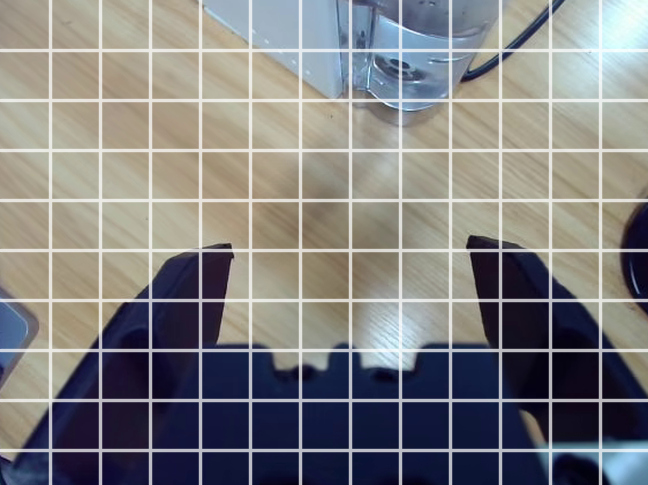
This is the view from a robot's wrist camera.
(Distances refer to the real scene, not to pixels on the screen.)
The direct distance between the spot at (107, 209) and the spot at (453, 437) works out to 0.297 meters.
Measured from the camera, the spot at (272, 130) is 0.267 meters away.
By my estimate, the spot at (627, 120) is 0.244 meters from the camera.
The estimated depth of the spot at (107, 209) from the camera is 0.272 meters.
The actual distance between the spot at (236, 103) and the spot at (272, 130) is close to 0.035 meters.
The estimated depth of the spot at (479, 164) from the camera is 0.251 meters.
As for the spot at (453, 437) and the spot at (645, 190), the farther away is the spot at (645, 190).
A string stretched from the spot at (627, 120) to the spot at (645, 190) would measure 0.054 meters.
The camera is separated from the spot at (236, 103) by 0.271 meters.
